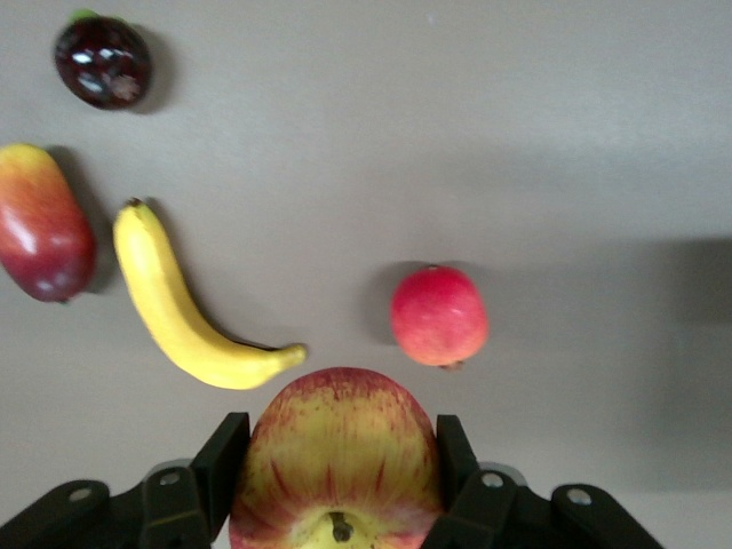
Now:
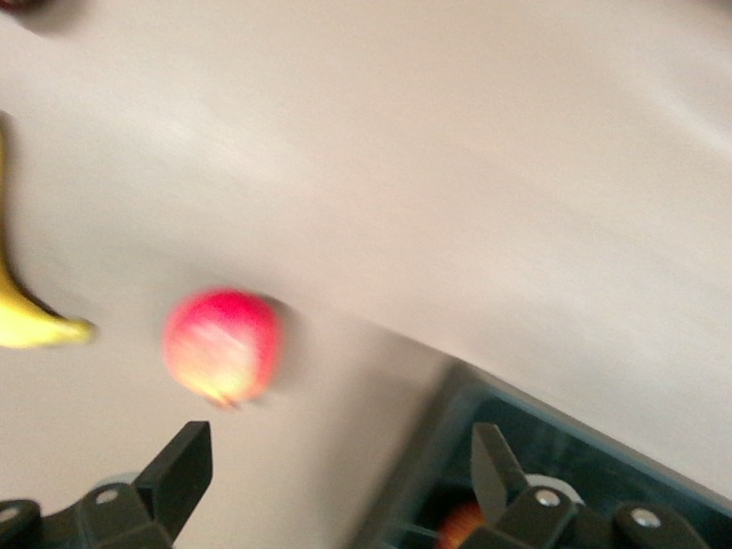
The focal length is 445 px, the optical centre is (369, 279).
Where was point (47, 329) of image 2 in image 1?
[272, 363]
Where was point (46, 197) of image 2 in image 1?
[218, 255]
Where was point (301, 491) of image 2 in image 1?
[524, 406]
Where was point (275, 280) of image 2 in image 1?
[444, 245]
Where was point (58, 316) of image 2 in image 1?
[274, 349]
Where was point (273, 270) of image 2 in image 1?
[440, 237]
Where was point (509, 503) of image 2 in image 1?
on the gripper
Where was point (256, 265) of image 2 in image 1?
[424, 239]
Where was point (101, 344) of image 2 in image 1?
[315, 357]
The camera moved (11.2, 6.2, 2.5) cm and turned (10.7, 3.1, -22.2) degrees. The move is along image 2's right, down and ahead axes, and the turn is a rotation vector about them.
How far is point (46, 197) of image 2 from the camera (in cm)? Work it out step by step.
In image 1: (218, 255)
Lens distortion: small
Corrected for the turn = (218, 255) rotated by (-10.7, -3.1, 22.2) degrees = (197, 276)
Parallax in x = 197 - 46 = 151 px
Pixels from centre = 197 - 369 = -172 px
Depth = (focal length * move right - pixels from centre * move ahead) / parallax = (445 * 11.2 - (-172) * 2.5) / 151 = (4984 - (-430)) / 151 = 5414 / 151 = 35.9 cm
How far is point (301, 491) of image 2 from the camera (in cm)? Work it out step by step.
In image 1: (524, 406)
Lens distortion: small
Corrected for the turn = (524, 406) rotated by (-10.7, -3.1, 22.2) degrees = (430, 547)
Parallax in x = 430 - 301 = 129 px
Pixels from centre = 430 - 369 = 61 px
Depth = (focal length * move right - pixels from centre * move ahead) / parallax = (445 * 11.2 - 61 * 2.5) / 129 = (4984 - 152.5) / 129 = 4831.5 / 129 = 37.5 cm
